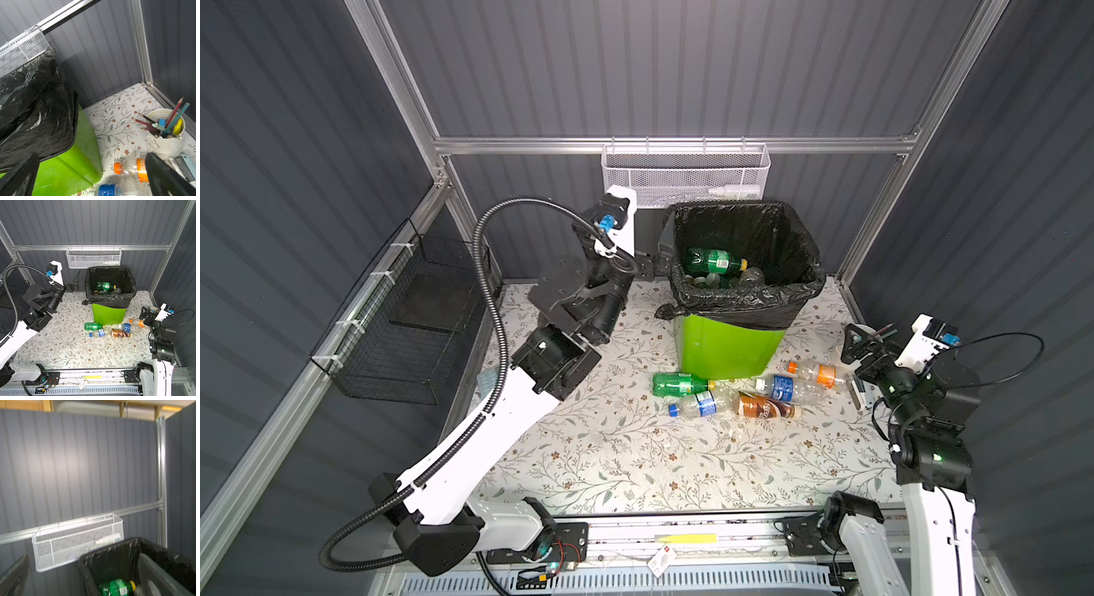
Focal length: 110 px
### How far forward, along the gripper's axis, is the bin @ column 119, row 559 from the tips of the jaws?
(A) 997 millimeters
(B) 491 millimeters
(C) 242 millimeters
(C) 242 millimeters

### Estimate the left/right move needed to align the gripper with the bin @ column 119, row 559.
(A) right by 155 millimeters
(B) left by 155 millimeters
(A) right by 155 millimeters

